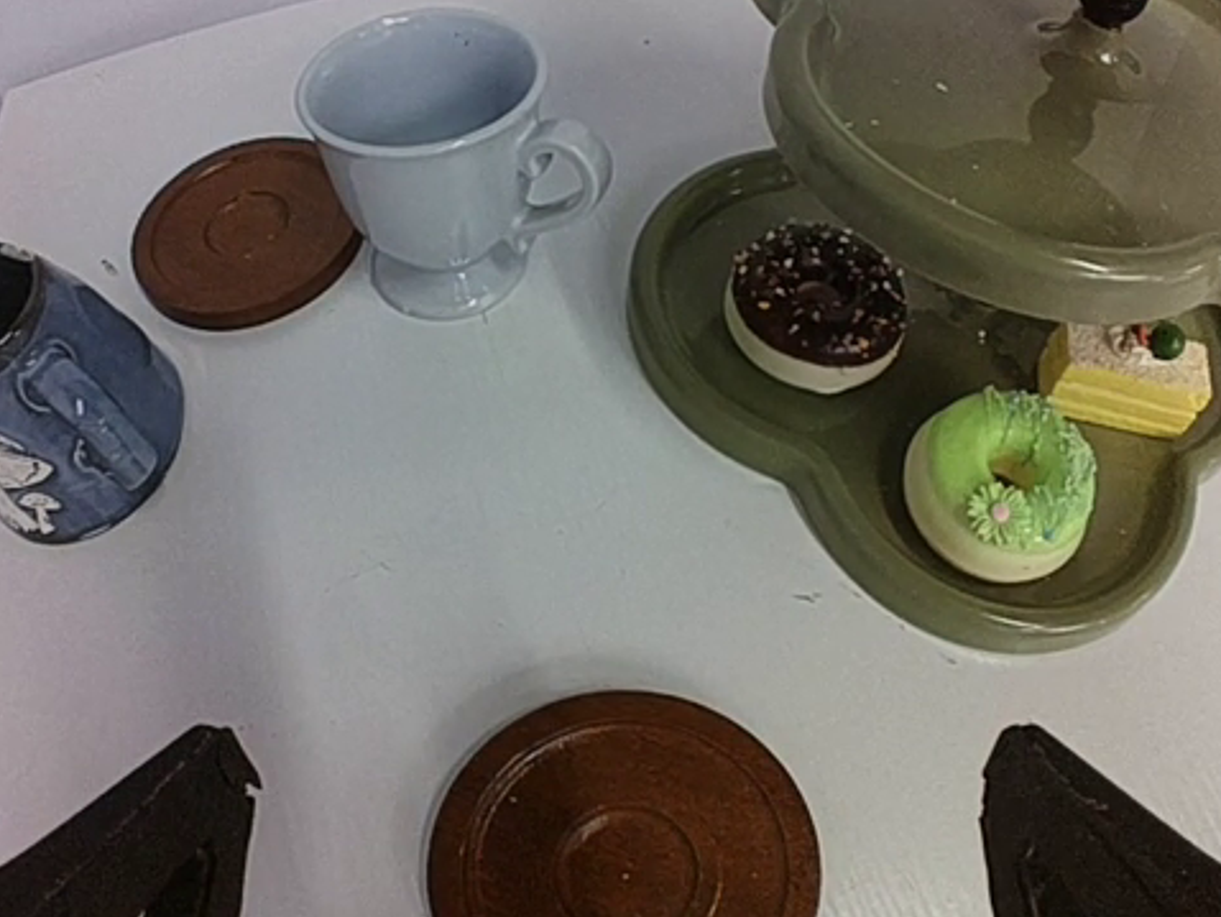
Question: How long is the mug at pixel (417, 106) in actual size in cm? Answer in JSON.
Answer: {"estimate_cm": 11.5}

Question: Which one is less deep in the scene, the mug at pixel (417, 106) or the coaster at pixel (627, 828)? Answer in JSON.
Answer: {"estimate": "coaster"}

Question: How far do you reckon the yellow cake at pixel (1102, 379) is from the coaster at pixel (627, 828) in cm? Answer in JSON.
Answer: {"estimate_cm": 23.0}

